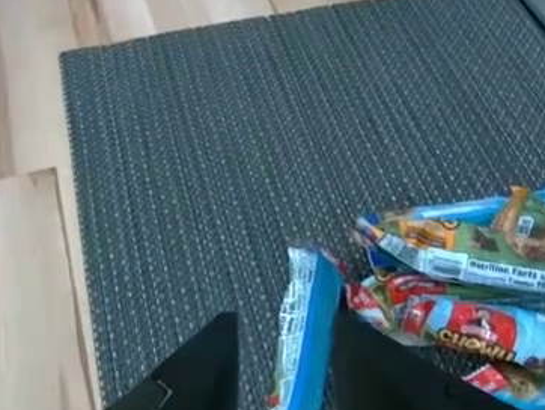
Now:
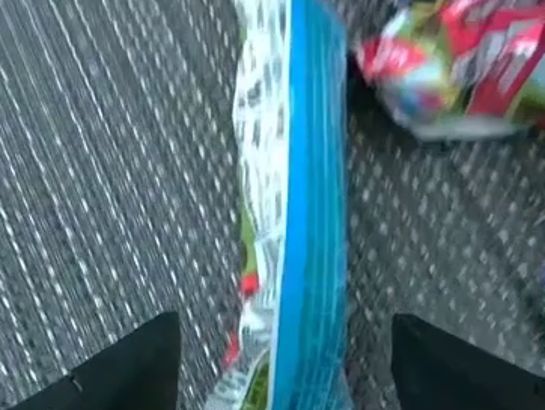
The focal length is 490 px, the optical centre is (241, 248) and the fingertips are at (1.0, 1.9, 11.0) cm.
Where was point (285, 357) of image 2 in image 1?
out of view
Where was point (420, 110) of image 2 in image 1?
[375, 327]
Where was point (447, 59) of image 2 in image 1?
[389, 305]
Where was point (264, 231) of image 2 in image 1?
[285, 375]
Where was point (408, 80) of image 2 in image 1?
[369, 312]
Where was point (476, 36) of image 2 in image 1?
[405, 296]
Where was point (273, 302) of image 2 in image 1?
[284, 409]
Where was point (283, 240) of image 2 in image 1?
[294, 381]
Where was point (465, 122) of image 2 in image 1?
[401, 336]
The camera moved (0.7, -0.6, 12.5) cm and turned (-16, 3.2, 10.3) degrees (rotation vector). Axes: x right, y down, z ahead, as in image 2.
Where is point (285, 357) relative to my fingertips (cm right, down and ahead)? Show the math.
Match in image 1: out of view, so can't triangulate
Depth ≈ 9.7 cm
Right of the camera = (x − centre x) × depth / focal length = (285 − 241) × 9.7 / 490 = 0.9 cm
Down from the camera = (y − centre y) × depth / focal length = (357 − 248) × 9.7 / 490 = 2.2 cm
From the fingertips = (right, down, depth) − fingertips = (0.9, 2.2, 9.7) − (1.0, 1.9, 11.0) = (-0.1, 0.3, -1.3) cm
Is that point where the fingertips would close? yes
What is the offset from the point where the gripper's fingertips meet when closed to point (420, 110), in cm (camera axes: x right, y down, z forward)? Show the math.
Match in image 1: (375, 327)
Lens distortion: small
With the camera's turn undone = (375, 327) rotated by (16, -3.2, -10.3) degrees = (346, 167)
Parallax in x = 346 − 420 = -74 px
Pixels from centre = 346 − 241 = 105 px
Depth = (focal length × move right − pixels from centre × move ahead) / parallax = (490 × 0.7 − 105 × 12.5) / (-74) = (343 − 1312.5) / (-74) = -969.5 / (-74) = 13.1 cm
Right of the camera = (x − centre x) × depth / focal length = (420 − 241) × 13.1 / 490 = 4.8 cm
Down from the camera = (y − centre y) × depth / focal length = (110 − 248) × 13.1 / 490 = -3.7 cm
From the fingertips = (right, down, depth) − fingertips = (4.8, -3.7, 13.1) − (1.0, 1.9, 11.0) = (3.8, -5.6, 2.1) cm
Is that point where the fingertips would close? no
